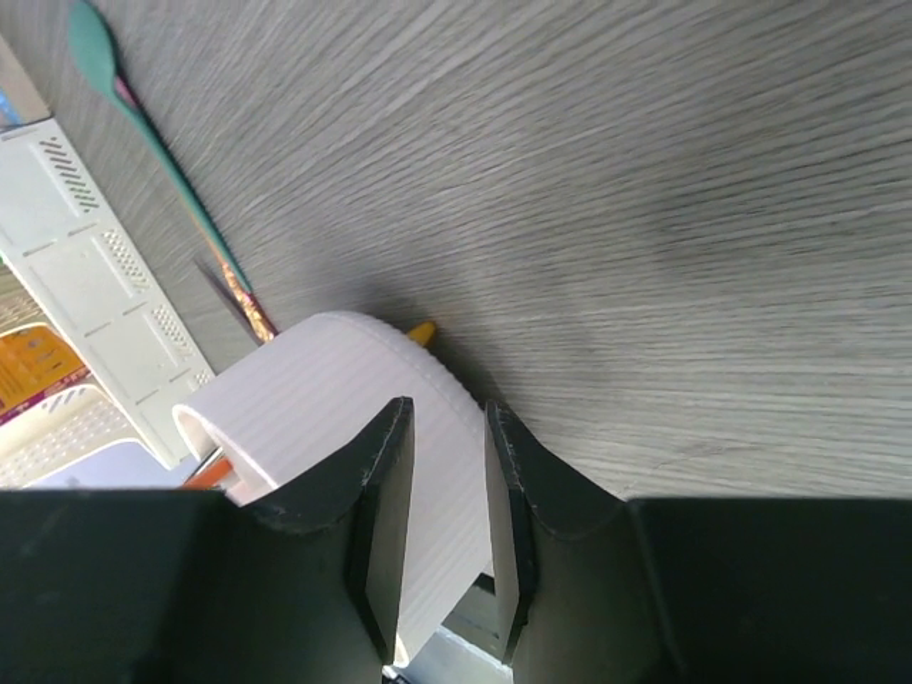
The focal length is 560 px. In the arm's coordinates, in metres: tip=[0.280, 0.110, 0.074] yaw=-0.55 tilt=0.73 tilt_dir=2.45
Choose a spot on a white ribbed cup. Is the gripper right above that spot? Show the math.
White ribbed cup: at (289, 405)
Going straight down, the gripper lands at: (572, 300)
Offset right in the picture ≈ -0.066 m
Offset up in the picture ≈ -0.042 m
Picture right, in the arm's axes = (cos(yaw), sin(yaw)) = (cos(-0.55), sin(-0.55)) = (0.853, -0.523)
Picture up, in the arm's axes = (-sin(yaw), cos(yaw)) = (0.523, 0.853)
Move = offset right · picture right + offset up · picture up = -0.066 · (0.853, -0.523) + (-0.042) · (0.523, 0.853) = (-0.078, -0.001) m
Target = tip + move = (0.280, 0.110) + (-0.078, -0.001) = (0.202, 0.109) m
Length of the move = √((-0.078)² + (-0.001)²) = 0.078 m
Lined up (within 0.02 m)? 0.078 ≥ 0.02, so no
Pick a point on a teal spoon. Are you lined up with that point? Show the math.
Teal spoon: at (93, 50)
Going straight down, the gripper lands at: (572, 300)
Offset right in the picture ≈ -0.293 m
Offset up in the picture ≈ 0.020 m
Picture right, in the arm's axes = (cos(yaw), sin(yaw)) = (cos(-0.55), sin(-0.55)) = (0.853, -0.523)
Picture up, in the arm's axes = (-sin(yaw), cos(yaw)) = (0.523, 0.853)
Move = offset right · picture right + offset up · picture up = -0.293 · (0.853, -0.523) + 0.020 · (0.523, 0.853) = (-0.239, 0.170) m
Target = tip + move = (0.280, 0.110) + (-0.239, 0.170) = (0.041, 0.280) m
Length of the move = √((-0.239)² + 0.170²) = 0.293 m
Lined up (within 0.02 m)? 0.293 ≥ 0.02, so no
